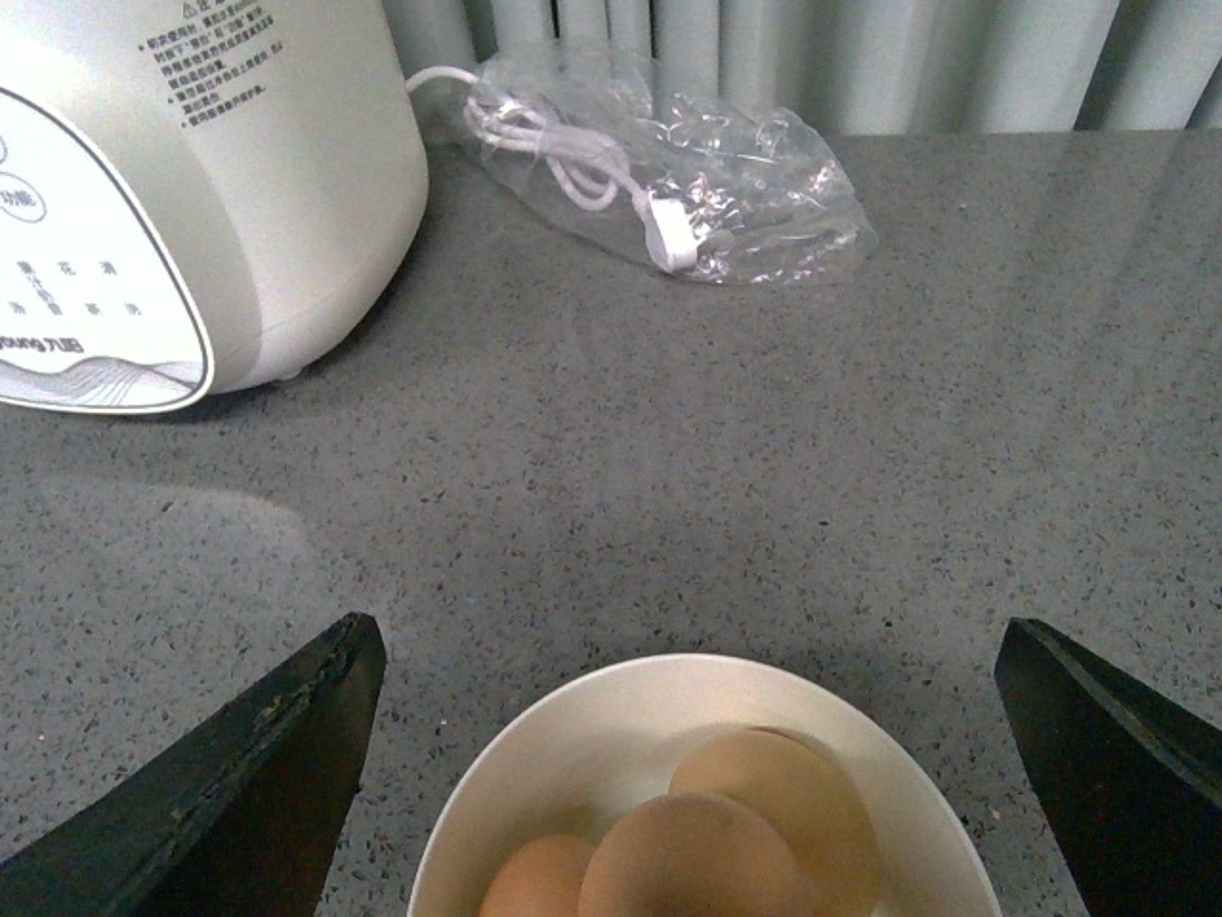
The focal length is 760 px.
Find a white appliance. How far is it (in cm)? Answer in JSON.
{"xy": [214, 180], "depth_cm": 25.0}
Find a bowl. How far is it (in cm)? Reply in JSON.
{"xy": [596, 749], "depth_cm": 18.8}
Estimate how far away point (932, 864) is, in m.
0.16
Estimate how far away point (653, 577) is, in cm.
25.8
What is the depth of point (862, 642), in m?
0.24
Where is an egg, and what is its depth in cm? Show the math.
Position in the image: (694, 854)
Opposite edges: (594, 854), (791, 854)
Size in pixels = 791 - 594 = 197 px
Actual size ~ 3.4 cm
Distance from the camera = focal length * actual size / size in pixels = 760 * 3.4 / 197 = 13.1 cm
